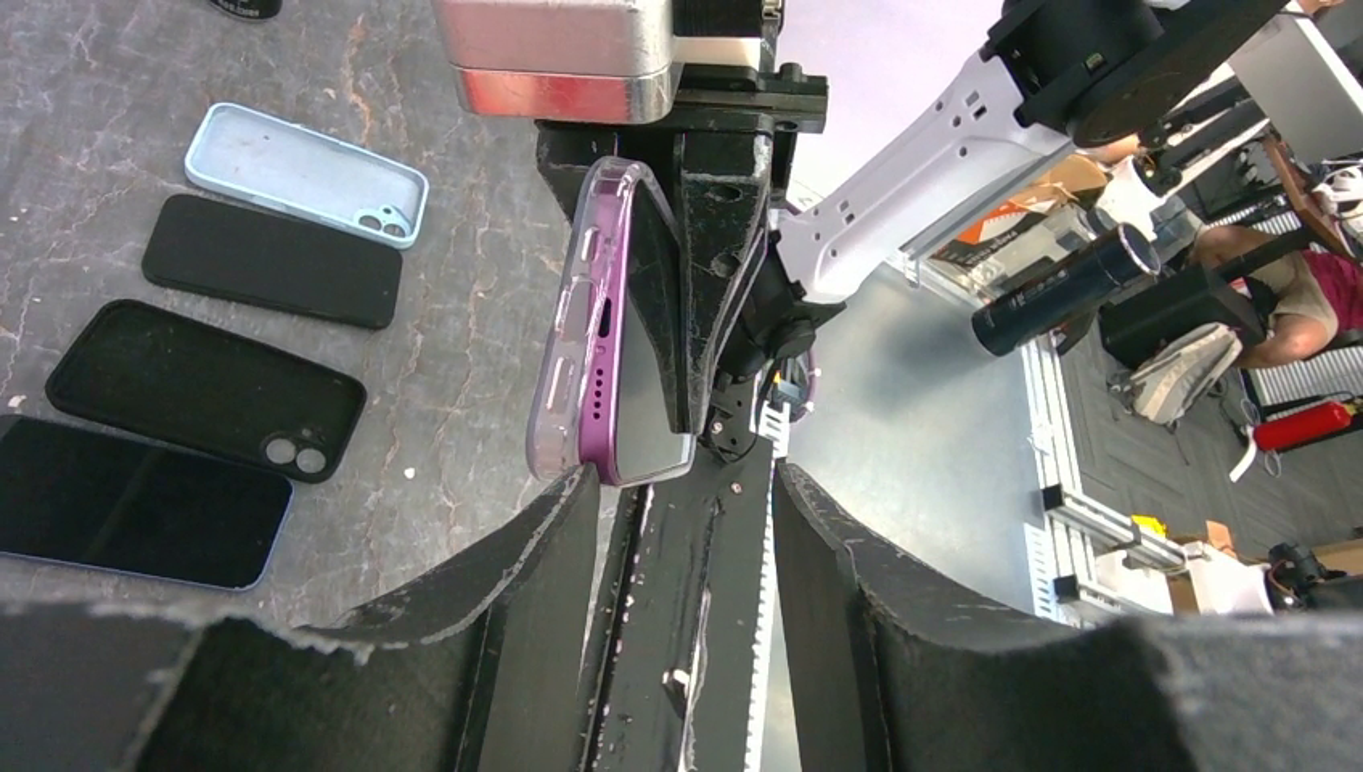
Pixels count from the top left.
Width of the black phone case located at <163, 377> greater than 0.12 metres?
No
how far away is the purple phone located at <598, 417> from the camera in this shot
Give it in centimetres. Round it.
14 centimetres
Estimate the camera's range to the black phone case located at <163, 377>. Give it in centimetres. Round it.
41 centimetres
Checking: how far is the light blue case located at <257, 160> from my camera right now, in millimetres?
496 millimetres
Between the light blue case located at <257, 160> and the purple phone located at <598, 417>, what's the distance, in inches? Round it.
19 inches
